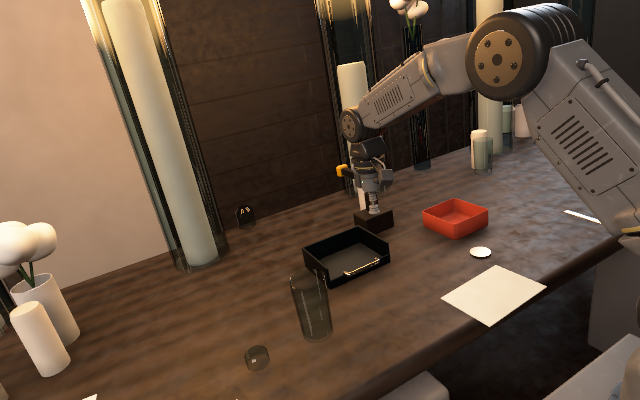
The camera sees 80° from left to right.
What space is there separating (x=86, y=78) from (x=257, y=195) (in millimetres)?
1249

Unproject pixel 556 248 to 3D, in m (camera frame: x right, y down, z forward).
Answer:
(0.561, 0.115, 0.910)

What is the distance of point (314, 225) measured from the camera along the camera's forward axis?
4.134 feet

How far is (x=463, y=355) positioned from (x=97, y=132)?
2173 mm

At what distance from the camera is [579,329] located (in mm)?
1619

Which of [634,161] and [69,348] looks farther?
[69,348]

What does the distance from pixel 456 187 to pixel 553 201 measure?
30.7cm

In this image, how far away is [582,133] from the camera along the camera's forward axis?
398mm

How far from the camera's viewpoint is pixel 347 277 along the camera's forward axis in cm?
92.1

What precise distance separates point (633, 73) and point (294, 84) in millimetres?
2412

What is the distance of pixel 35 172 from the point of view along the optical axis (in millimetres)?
2054

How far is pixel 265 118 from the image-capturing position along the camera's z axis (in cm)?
267.7

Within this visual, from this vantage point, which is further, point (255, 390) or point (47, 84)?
point (47, 84)

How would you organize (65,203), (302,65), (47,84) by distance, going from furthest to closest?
(302,65)
(65,203)
(47,84)

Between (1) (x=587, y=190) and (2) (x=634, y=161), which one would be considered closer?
(2) (x=634, y=161)

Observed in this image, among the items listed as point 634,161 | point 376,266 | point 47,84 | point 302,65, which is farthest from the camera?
point 302,65

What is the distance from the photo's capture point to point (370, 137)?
0.76 metres

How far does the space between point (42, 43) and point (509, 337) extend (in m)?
2.62

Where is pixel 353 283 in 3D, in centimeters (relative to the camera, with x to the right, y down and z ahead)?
(8.0, 20.0, 91.8)

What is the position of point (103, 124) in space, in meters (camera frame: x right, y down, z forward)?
(-1.210, -0.422, 2.143)

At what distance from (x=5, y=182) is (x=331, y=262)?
1966 millimetres

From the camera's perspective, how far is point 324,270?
2.949 feet

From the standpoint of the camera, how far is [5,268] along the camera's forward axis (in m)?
0.78
